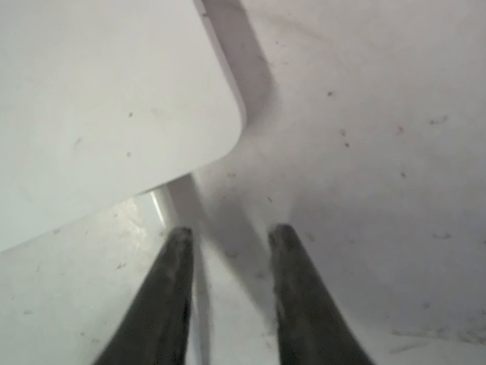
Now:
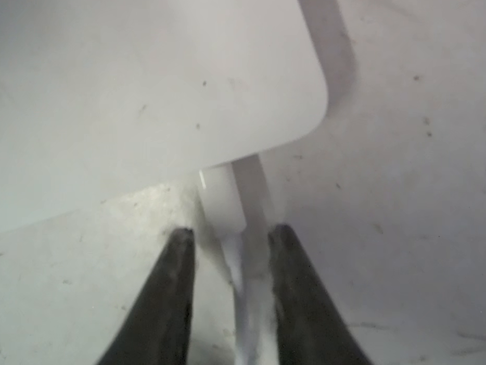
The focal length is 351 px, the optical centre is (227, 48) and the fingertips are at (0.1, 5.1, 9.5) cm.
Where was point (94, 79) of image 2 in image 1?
[32, 118]
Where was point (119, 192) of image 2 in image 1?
[67, 221]
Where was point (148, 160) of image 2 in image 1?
[89, 189]
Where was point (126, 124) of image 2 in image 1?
[65, 157]
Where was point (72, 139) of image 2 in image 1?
[17, 175]
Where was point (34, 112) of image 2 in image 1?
out of view
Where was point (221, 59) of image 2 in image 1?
[145, 90]
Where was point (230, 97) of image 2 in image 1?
[155, 125]
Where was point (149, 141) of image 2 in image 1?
[88, 171]
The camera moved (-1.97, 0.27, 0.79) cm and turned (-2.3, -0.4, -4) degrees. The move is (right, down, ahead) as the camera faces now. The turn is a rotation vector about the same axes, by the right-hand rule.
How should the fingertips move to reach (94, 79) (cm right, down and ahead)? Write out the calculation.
Same point in image 1: (32, 118)
Lens distortion: small
Without the rotation = (32, 118) rotated by (2.3, 0.4, 4) degrees = (33, 90)
Parallax in x = 33 - 94 = -61 px
Pixels from centre = 33 - 227 = -194 px
Depth = (focal length · move right - pixels from centre · move ahead) / parallax = (351 · (-1.97) - (-194) · 0.79) / (-61) = (-691.47 - (-153.26)) / (-61) = -538.21 / (-61) = 8.8 cm
Right of the camera = (x - centre x) · depth / focal length = (94 - 227) · 8.8 / 351 = -3.3 cm
Down from the camera = (y - centre y) · depth / focal length = (79 - 48) · 8.8 / 351 = 0.8 cm
Offset = (right, down, depth) - fingertips = (-3.3, 0.8, 8.8) - (0.1, 5.1, 9.5) = (-3.4, -4.3, -0.7) cm
Between the fingers? no
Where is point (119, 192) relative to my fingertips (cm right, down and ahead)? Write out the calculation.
Same point in image 1: (67, 221)
Lens distortion: small
Without the rotation = (67, 221) rotated by (2.3, 0.4, 4) degrees = (62, 192)
Parallax in x = 62 - 119 = -57 px
Pixels from centre = 62 - 227 = -165 px
Depth = (focal length · move right - pixels from centre · move ahead) / parallax = (351 · (-1.97) - (-165) · 0.79) / (-57) = (-691.47 - (-130.35)) / (-57) = -561.12 / (-57) = 9.8 cm
Right of the camera ≈ -3.0 cm
Down from the camera ≈ 3.8 cm
Offset = (right, down, depth) - fingertips = (-3.0, 3.8, 9.8) - (0.1, 5.1, 9.5) = (-3.1, -1.3, 0.3) cm
Between the fingers? maybe
